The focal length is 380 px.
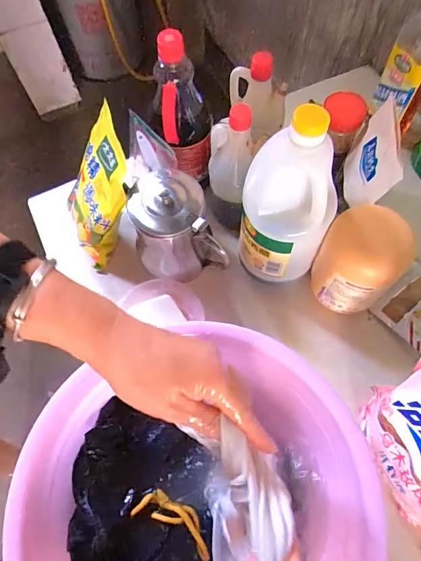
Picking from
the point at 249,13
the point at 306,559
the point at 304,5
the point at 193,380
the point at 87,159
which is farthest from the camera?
the point at 249,13

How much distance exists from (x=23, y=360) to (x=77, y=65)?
3.839ft

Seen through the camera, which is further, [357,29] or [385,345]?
[357,29]

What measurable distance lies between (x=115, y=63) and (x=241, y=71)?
1.173 meters

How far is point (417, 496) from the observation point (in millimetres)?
423

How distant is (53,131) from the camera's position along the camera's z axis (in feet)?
4.921

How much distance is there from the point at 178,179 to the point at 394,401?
382mm

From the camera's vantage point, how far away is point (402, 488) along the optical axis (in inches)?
17.28

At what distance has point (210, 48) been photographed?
5.171ft

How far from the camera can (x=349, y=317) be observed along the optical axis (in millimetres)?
606

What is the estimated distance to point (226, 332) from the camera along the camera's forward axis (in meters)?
0.433

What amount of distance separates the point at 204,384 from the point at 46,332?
11.4cm

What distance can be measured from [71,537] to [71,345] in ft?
0.870

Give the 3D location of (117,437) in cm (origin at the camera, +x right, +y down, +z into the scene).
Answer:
(-10.7, 18.1, 44.1)

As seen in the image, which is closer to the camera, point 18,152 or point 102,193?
point 102,193

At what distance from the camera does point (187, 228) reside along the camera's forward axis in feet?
1.614

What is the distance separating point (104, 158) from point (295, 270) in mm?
322

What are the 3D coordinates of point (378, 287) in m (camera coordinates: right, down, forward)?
(0.210, 0.009, 0.480)

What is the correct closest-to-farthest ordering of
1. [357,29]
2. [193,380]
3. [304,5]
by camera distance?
[193,380]
[357,29]
[304,5]

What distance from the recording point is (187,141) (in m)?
0.577

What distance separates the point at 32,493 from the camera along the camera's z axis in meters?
0.380

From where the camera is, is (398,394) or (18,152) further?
(18,152)

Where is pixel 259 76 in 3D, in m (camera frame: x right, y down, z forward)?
(0.068, -0.284, 0.533)
